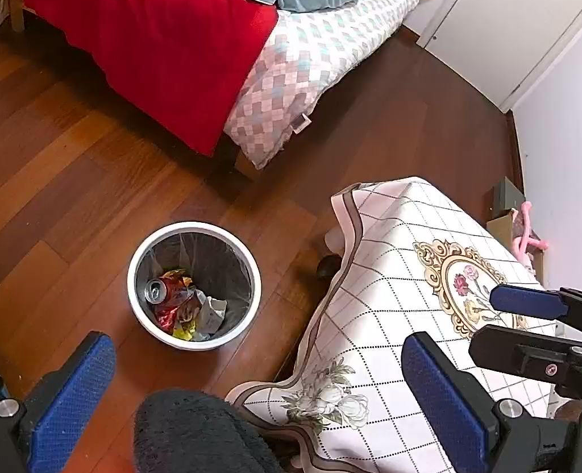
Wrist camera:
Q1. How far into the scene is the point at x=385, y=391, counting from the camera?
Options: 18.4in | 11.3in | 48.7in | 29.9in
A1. 18.4in

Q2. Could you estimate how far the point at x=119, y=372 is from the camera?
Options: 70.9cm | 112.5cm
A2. 70.9cm

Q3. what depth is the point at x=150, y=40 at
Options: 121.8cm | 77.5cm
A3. 77.5cm

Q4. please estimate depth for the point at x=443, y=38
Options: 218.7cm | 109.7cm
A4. 218.7cm

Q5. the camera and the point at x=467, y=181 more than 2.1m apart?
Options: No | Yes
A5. No

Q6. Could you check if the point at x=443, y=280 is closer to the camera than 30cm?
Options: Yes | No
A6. No

